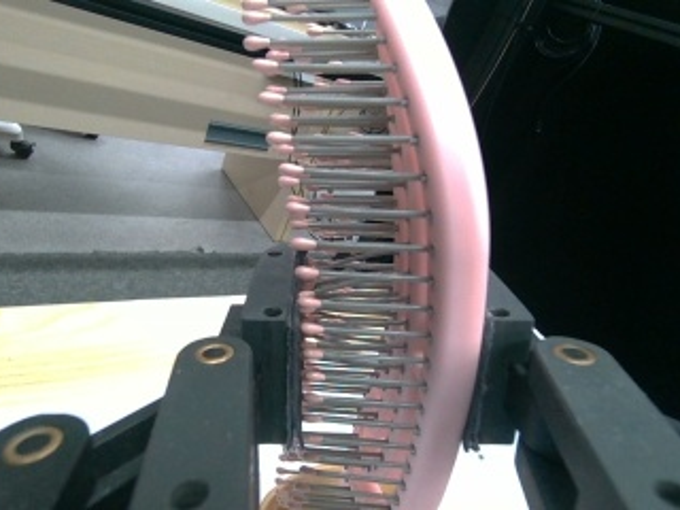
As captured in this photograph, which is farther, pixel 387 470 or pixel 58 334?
pixel 58 334

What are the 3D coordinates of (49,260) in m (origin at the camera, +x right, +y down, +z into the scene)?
(-0.770, 0.014, 1.173)

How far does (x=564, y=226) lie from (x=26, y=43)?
1.387 m

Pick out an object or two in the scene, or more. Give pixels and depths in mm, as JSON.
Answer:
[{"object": "pink brush", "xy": [445, 213], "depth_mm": 75}]

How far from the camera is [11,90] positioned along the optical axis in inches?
39.49

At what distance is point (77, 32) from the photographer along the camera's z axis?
39.21 inches

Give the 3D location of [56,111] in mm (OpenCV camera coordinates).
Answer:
(-692, -350, 1076)

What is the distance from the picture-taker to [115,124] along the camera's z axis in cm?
116.4

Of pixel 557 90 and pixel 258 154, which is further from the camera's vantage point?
pixel 258 154

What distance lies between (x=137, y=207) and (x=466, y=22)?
1153 millimetres

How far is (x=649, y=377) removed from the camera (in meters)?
1.122

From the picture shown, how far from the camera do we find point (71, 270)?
3.857 ft

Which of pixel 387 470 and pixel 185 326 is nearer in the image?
pixel 387 470

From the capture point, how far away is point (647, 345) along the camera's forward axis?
1.124 metres

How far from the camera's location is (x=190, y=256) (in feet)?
4.666

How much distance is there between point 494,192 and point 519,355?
144.7cm

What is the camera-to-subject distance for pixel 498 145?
1372 mm

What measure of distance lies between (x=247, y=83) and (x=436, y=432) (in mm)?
1315
